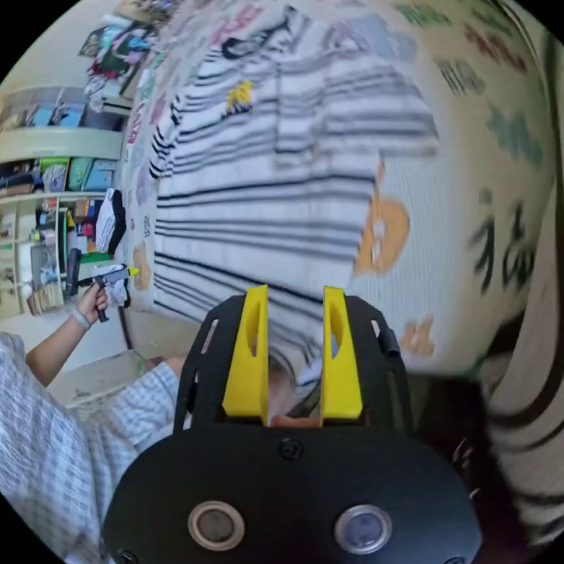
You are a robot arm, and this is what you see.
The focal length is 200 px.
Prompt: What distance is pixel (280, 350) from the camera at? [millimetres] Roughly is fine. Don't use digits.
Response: Two hundred eighty-two millimetres.

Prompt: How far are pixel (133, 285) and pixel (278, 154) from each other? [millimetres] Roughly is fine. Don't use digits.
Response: Six hundred fifty-eight millimetres.

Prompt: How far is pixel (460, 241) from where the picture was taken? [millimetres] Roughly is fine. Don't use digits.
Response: One hundred forty-four millimetres.

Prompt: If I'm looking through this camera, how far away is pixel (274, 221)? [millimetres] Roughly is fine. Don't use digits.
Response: Two hundred fifty-four millimetres.

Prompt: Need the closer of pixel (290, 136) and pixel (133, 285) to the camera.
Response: Pixel (290, 136).

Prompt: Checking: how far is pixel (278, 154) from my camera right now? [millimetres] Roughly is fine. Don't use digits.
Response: Two hundred thirty-six millimetres.

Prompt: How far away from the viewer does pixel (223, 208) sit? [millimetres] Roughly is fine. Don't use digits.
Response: Two hundred ninety-nine millimetres.

